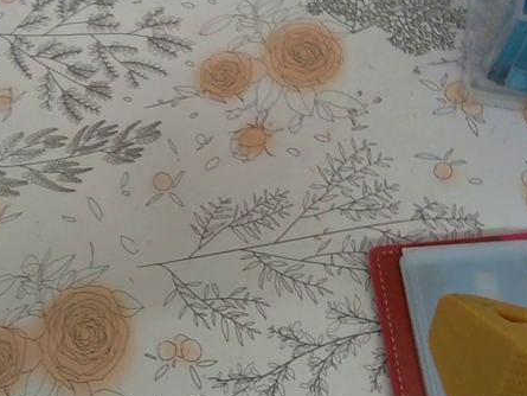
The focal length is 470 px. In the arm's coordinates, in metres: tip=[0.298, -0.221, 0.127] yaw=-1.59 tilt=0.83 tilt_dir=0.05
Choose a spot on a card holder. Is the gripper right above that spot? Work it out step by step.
Card holder: pixel (514, 272)
Spot straight below the gripper: (225, 328)
Error right in the picture ≈ 0.125 m
Error up in the picture ≈ 0.020 m
Picture right, in the arm's axes = (cos(yaw), sin(yaw)) = (cos(-1.59), sin(-1.59)) = (-0.019, -1.000)
Picture up, in the arm's axes = (-sin(yaw), cos(yaw)) = (1.000, -0.019)
Move = error right × picture right + error up × picture up = 0.125 × (-0.019, -1.000) + 0.020 × (1.000, -0.019) = (0.018, -0.125) m
New position = tip + move = (0.298, -0.221) + (0.018, -0.125) = (0.316, -0.346) m
Distance to move = √(0.018² + (-0.125)²) = 0.126 m
Lined up (within 0.02 m)? 0.126 ≥ 0.02, so no
